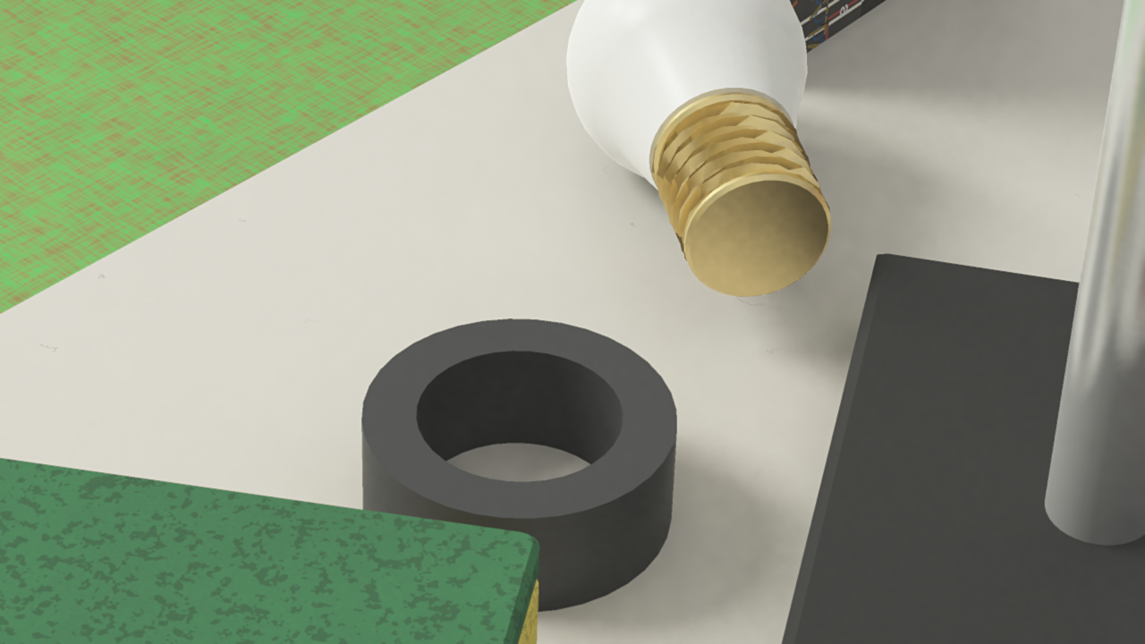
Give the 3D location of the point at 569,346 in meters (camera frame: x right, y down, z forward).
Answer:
(-0.001, 0.004, 0.498)

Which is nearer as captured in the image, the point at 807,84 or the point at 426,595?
the point at 426,595

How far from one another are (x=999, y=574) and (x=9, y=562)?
0.14 metres

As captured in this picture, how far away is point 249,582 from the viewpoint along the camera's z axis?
0.42 meters

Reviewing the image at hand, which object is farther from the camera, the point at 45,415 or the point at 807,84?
the point at 807,84

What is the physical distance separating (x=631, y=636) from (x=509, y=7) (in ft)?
4.94

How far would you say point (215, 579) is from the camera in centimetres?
42.6

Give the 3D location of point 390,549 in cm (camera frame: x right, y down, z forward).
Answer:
(-2.5, 3.1, 43.1)

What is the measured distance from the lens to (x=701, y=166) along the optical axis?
1.704 feet

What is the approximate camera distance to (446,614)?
0.42 metres

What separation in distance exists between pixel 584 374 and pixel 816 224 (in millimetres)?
51

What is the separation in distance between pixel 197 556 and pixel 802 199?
0.14 meters

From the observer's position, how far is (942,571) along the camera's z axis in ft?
1.52

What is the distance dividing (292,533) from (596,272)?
12.6 cm

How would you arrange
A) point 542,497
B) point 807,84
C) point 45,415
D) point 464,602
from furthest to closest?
point 807,84, point 45,415, point 542,497, point 464,602

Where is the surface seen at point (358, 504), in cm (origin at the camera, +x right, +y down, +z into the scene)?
(-3.4, 2.9, 49.5)

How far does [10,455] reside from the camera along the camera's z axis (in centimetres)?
50.3

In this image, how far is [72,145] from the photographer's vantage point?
1825mm

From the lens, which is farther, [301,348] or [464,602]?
[301,348]

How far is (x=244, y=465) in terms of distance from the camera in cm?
50.2

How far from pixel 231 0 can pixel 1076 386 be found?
1543mm

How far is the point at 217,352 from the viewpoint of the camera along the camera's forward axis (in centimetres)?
52.5

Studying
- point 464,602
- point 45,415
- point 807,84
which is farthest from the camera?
point 807,84
